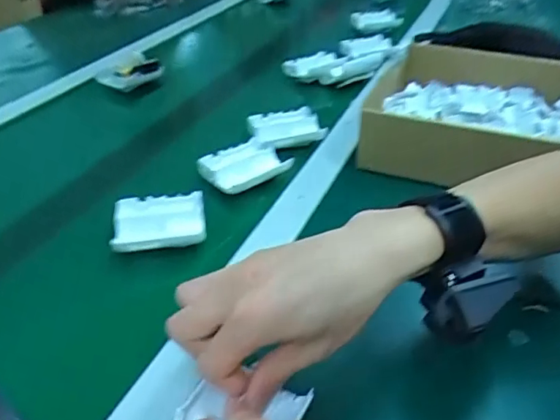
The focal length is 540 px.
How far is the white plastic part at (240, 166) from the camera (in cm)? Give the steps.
Endpoints: (215, 187), (294, 158)
Real size ≈ 9.3 cm
Size in the image = √((294 − 215)² + (187 − 158)²) = 84 px
Depth = focal length × real size ÷ size in the image = 540 × 9.3 ÷ 84 = 59.8 cm
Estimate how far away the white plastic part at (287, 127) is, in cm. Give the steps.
Endpoints: (256, 140), (326, 128)
Real size ≈ 8.9 cm
Size in the image = √((326 − 256)² + (140 − 128)²) = 71 px
Depth = focal length × real size ÷ size in the image = 540 × 8.9 ÷ 71 = 67.7 cm
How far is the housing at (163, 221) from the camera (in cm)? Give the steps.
Endpoints: (112, 226), (205, 216)
Real size ≈ 8.7 cm
Size in the image = √((205 − 112)² + (226 − 216)²) = 94 px
Depth = focal length × real size ÷ size in the image = 540 × 8.7 ÷ 94 = 50.0 cm
